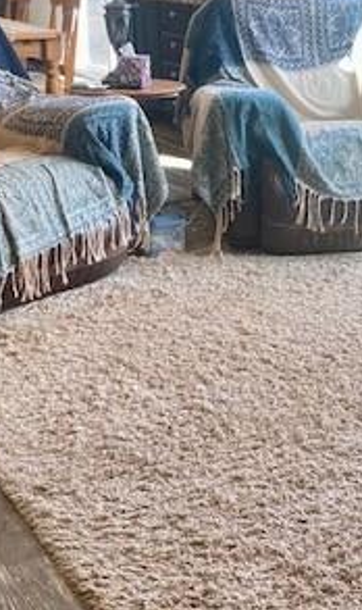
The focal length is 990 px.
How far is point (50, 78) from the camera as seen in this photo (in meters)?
5.97

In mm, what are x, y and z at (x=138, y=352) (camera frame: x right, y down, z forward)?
(-134, 146, 3100)

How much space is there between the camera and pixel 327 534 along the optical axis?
220cm

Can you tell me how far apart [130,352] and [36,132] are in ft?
3.88

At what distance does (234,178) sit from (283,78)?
2.35ft

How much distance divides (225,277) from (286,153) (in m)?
0.54

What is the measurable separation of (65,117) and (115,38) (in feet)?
4.02

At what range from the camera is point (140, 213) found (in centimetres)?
383

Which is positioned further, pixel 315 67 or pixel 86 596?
pixel 315 67

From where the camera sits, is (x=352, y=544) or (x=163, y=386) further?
(x=163, y=386)

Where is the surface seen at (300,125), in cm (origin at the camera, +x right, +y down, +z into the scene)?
(47, -71, 388)

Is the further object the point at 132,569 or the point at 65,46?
the point at 65,46

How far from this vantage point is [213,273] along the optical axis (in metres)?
3.81

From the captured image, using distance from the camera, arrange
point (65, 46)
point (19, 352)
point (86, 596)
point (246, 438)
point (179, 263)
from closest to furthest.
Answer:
1. point (86, 596)
2. point (246, 438)
3. point (19, 352)
4. point (179, 263)
5. point (65, 46)

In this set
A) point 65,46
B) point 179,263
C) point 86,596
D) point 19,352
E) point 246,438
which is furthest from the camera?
point 65,46

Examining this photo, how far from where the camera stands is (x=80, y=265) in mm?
3610

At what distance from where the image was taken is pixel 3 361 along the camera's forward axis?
306 centimetres

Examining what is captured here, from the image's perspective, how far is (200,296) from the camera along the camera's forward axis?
11.7 feet

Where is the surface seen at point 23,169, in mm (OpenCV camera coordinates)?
(-558, -480, 3465)

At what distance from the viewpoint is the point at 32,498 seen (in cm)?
234

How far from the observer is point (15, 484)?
2.40 metres

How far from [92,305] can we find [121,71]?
1.53m

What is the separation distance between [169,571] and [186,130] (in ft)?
8.13
